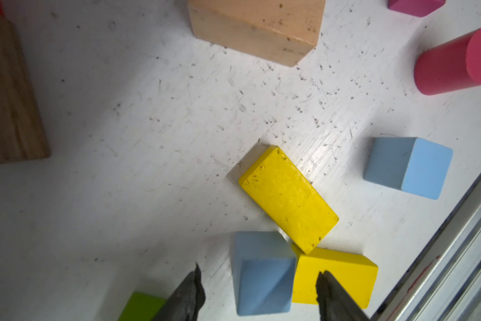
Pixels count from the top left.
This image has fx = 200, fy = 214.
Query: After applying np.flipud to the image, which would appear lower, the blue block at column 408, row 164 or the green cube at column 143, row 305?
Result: the blue block
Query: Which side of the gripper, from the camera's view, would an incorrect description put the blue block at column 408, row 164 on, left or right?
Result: left
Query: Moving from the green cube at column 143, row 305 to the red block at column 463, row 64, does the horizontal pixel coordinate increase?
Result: yes
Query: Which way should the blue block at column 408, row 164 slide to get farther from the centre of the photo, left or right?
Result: right
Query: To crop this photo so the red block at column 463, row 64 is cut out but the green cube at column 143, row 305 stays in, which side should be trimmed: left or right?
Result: right
